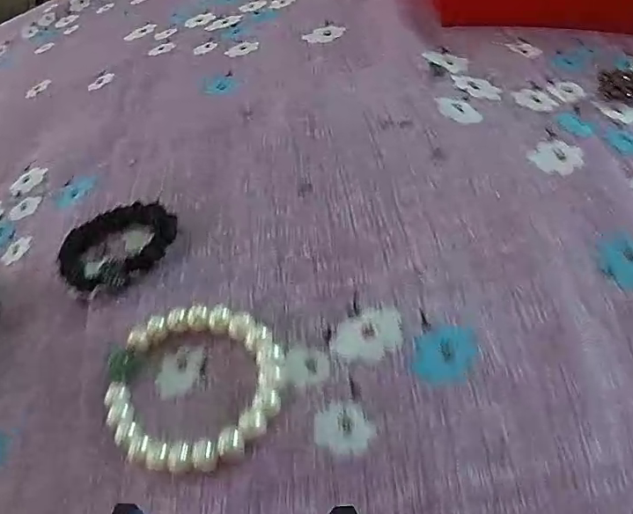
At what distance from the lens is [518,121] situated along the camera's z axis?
252mm

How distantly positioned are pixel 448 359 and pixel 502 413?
26mm

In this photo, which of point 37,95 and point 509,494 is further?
point 37,95

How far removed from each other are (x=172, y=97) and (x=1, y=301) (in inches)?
6.45

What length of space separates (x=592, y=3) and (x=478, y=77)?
114 mm

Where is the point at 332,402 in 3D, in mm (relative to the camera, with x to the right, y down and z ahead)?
(6, 48, 176)

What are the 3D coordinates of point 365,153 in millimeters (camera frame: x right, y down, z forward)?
(24, -49, 253)

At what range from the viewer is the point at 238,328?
0.641 ft

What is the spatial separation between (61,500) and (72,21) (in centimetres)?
49.9

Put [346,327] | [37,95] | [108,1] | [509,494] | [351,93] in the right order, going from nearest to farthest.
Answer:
[509,494], [346,327], [351,93], [37,95], [108,1]

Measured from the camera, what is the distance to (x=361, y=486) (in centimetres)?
15.6

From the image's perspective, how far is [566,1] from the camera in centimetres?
29.2

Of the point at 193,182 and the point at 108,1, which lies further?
the point at 108,1

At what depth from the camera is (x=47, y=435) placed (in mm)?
187

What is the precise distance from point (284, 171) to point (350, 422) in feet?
0.426

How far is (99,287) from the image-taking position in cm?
23.1

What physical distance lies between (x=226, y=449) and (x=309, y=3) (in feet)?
1.081

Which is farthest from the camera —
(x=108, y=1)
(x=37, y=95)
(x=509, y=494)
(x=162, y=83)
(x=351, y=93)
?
(x=108, y=1)

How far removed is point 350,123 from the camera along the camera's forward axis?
27.0 centimetres

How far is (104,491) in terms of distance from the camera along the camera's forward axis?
0.168 m

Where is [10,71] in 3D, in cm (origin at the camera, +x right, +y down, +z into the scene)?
(-28.6, -20.0, 45.2)

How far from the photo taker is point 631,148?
23.1cm

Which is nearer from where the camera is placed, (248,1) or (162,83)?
(162,83)
